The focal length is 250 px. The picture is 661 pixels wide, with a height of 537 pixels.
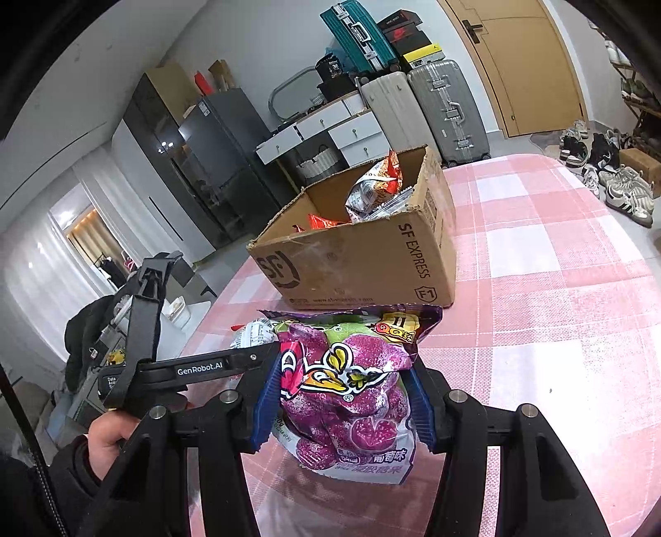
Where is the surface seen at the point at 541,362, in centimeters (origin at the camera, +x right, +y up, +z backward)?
(15.8, -6.1, -14.8)

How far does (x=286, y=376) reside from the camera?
0.340ft

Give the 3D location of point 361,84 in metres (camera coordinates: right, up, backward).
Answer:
(0.149, 1.543, -1.486)

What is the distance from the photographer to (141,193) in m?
2.925

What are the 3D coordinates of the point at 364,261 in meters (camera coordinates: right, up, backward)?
(0.021, 0.022, -0.229)

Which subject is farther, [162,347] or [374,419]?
[162,347]

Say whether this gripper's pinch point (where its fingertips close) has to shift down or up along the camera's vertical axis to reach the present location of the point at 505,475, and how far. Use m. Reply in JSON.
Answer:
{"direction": "down", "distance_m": 0.024}

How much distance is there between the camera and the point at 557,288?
0.179m

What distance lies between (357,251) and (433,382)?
0.503 feet

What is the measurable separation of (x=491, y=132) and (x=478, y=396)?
258.9cm

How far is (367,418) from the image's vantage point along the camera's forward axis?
94 millimetres

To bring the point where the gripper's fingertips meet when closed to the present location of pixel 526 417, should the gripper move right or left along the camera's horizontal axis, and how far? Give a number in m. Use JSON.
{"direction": "right", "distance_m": 0.060}

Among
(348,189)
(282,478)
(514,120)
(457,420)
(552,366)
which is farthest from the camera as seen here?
(514,120)

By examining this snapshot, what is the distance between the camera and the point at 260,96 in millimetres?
2067

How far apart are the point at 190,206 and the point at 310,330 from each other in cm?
375.4

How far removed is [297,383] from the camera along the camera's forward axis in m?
0.102

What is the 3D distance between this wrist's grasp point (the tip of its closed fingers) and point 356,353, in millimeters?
28

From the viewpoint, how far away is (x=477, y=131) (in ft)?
4.651

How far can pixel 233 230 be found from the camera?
10.237 ft

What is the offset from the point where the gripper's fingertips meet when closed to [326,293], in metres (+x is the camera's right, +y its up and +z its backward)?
(-0.018, 0.028, -0.162)

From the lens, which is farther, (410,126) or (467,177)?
(410,126)

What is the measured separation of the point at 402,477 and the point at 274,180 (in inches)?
105.13

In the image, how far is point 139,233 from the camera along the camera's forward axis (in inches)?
118.84

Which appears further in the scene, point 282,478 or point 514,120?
point 514,120

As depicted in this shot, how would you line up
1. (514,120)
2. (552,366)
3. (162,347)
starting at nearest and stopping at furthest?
(552,366)
(162,347)
(514,120)

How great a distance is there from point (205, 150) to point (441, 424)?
9.827ft

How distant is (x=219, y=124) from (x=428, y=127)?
191.7 centimetres
